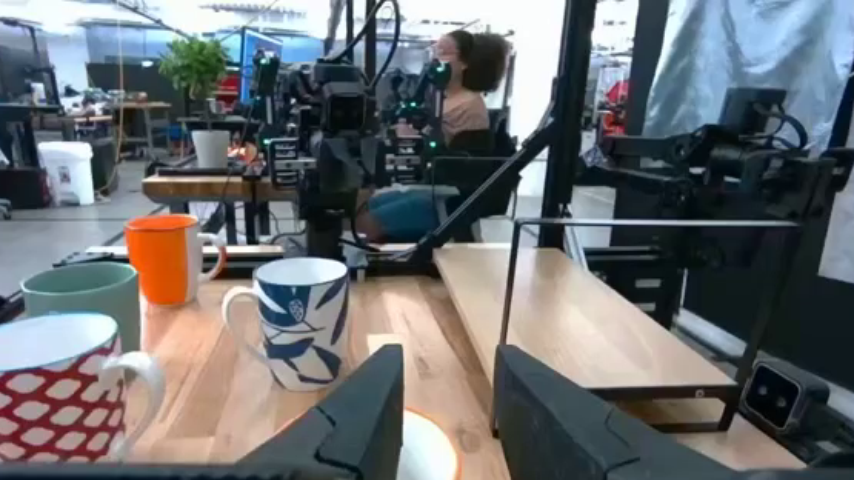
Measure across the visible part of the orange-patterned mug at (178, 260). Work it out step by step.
Real span ≈ 11.6 cm
Endpoints: (167, 214), (189, 300)
Span in pixels = √((189 − 167)² + (300 − 214)²) = 89 px
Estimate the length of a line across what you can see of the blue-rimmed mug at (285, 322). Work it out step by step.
Real span ≈ 11.7 cm
Endpoints: (285, 259), (285, 386)
Span in pixels = 386 − 259 = 127 px
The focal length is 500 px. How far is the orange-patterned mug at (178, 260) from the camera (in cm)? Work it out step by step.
Distance from the camera = focal length × real span ÷ span in pixels = 500 × 11.6 ÷ 89 = 65.2 cm
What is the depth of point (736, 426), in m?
0.413
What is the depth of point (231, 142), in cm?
207.7
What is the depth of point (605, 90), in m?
5.306
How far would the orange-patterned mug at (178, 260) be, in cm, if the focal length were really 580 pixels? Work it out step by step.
Distance from the camera = focal length × real span ÷ span in pixels = 580 × 11.6 ÷ 89 = 75.6 cm
